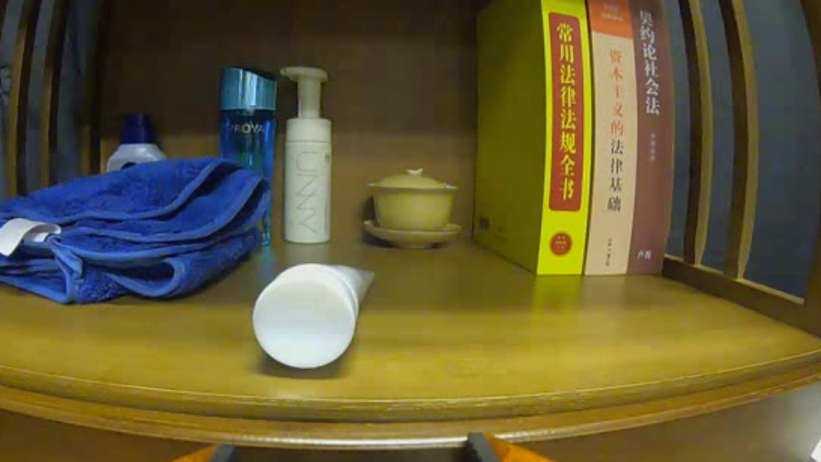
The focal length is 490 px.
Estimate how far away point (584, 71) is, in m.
0.345
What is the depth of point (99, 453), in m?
0.156
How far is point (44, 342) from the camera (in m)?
0.205
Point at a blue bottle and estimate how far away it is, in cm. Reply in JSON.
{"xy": [248, 89], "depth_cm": 46.0}
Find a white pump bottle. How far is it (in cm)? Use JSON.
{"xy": [309, 130], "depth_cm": 49.5}
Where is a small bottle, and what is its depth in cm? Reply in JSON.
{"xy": [134, 152], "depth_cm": 49.2}
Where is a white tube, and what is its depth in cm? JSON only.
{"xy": [309, 303], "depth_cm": 18.9}
